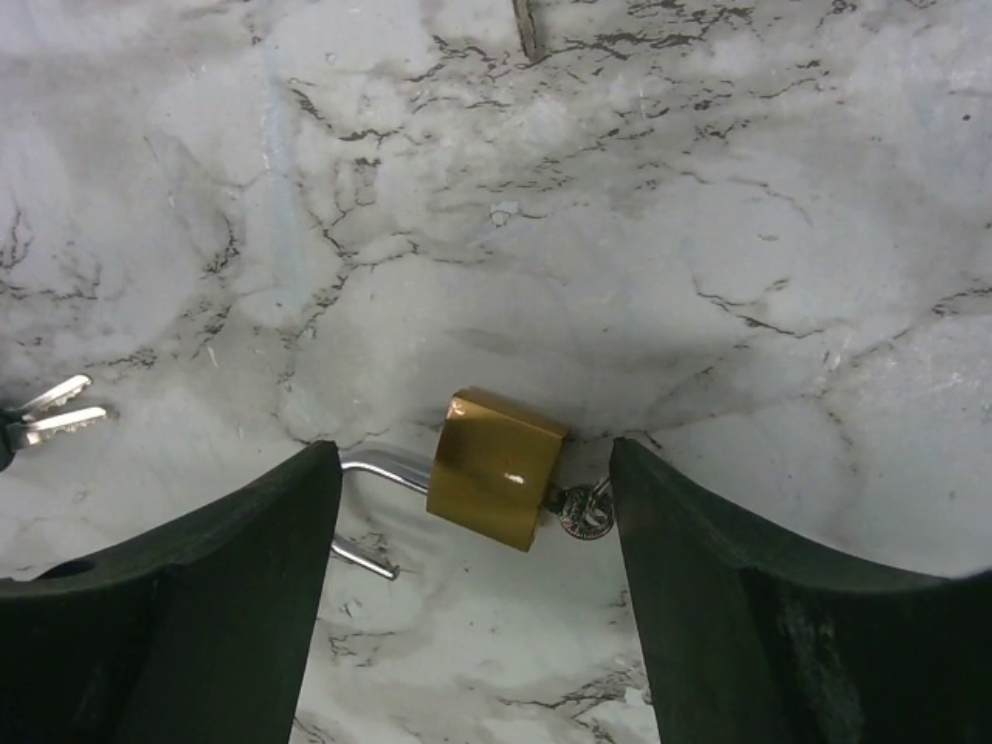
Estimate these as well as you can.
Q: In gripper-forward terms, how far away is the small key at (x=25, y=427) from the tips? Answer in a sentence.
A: Along the tool axis, the small key at (x=25, y=427) sits beyond the tool tip by 3.5 cm.
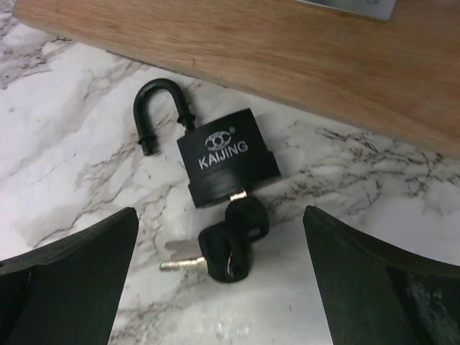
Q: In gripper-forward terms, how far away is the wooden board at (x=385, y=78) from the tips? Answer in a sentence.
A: Along the tool axis, the wooden board at (x=385, y=78) sits beyond the tool tip by 7.4 cm.
